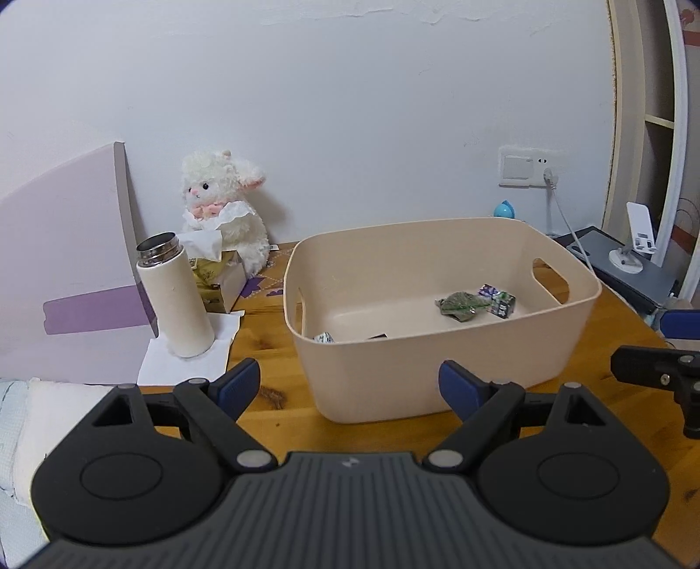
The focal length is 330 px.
**Question:** Checking: how far is the point at column 347, row 318 from my camera right now? [inches]
**Answer:** about 16.9 inches

**Question:** Q: distance between the point at column 492, row 375 and the point at column 96, row 128? [inches]
**Answer:** about 31.7 inches

**Question:** what's the gap in depth from the point at column 492, row 375 to the point at column 186, row 273
[inches]
**Answer:** about 3.5 inches

**Question:** Work out how far the point at column 96, row 128 is from the camera's viewpoint. [inches]
**Answer:** about 18.5 inches

**Question:** For this image, is the point at column 442, row 71 less than 51 inches away from the camera?
**Answer:** yes

**Question:** how far apart the point at column 186, row 273 and the point at column 148, row 131
[inches]
**Answer:** about 15.4 inches

**Question:** 12 inches — is the point at column 229, row 217 closer than that to the camera?
**Answer:** no

**Question:** Camera distance of the point at column 148, row 131? [inches]
**Answer:** about 19.9 inches

